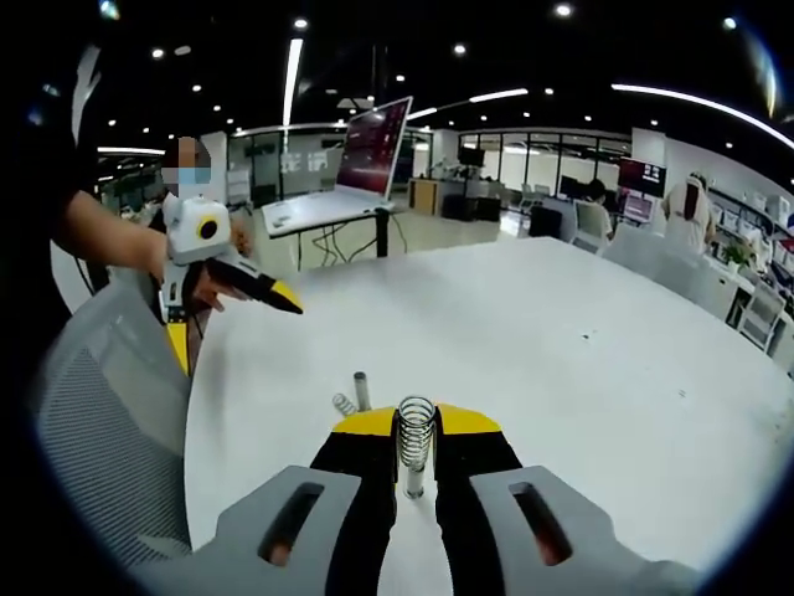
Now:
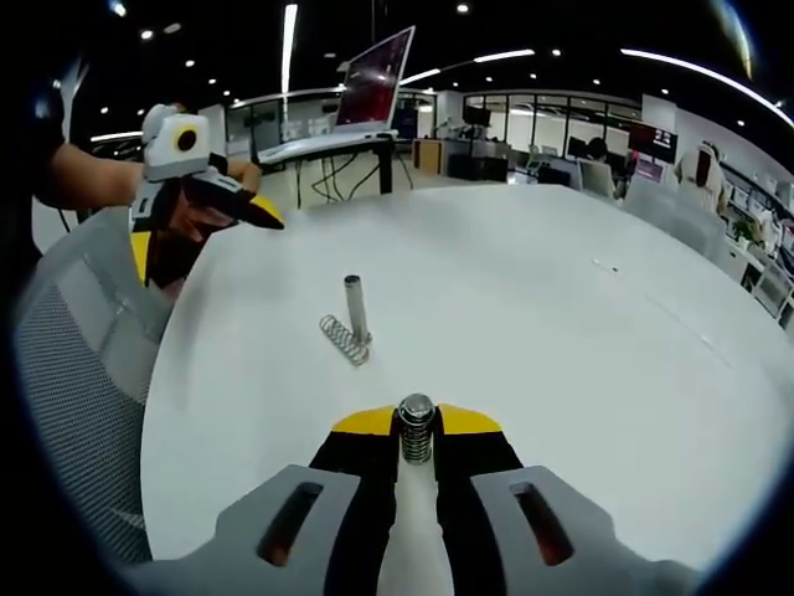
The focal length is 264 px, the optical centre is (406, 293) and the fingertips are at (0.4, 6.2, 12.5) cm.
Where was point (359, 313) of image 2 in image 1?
[365, 399]
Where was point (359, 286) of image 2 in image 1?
[365, 381]
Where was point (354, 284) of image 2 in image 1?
[361, 380]
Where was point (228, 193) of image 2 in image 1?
[250, 277]
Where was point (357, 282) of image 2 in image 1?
[364, 378]
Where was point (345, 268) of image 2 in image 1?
[349, 344]
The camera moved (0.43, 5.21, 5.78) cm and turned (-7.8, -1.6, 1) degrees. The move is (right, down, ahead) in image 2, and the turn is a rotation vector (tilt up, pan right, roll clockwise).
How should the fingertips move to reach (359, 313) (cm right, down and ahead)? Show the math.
Match in image 1: (365, 399)
Lens distortion: too large to triangulate
Depth ≈ 19.3 cm
Right of the camera = (x − centre x) × depth / focal length = (359 − 406) × 19.3 / 264 = -3.4 cm
Down from the camera = (y − centre y) × depth / focal length = (313 − 293) × 19.3 / 264 = 1.5 cm
Offset = (right, down, depth) − fingertips = (-3.4, 1.5, 19.3) − (0.4, 6.2, 12.5) = (-3.8, -4.7, 6.8) cm
Is that point where the fingertips would close? no
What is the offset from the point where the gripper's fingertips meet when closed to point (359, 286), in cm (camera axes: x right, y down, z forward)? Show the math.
Match in image 1: (365, 381)
Lens distortion: too large to triangulate
Depth ≈ 18.3 cm
Right of the camera = (x − centre x) × depth / focal length = (359 − 406) × 18.3 / 264 = -3.3 cm
Down from the camera = (y − centre y) × depth / focal length = (286 − 293) × 18.3 / 264 = -0.5 cm
Offset = (right, down, depth) − fingertips = (-3.3, -0.5, 18.3) − (0.4, 6.2, 12.5) = (-3.7, -6.7, 5.8) cm
Is that point where the fingertips would close? no
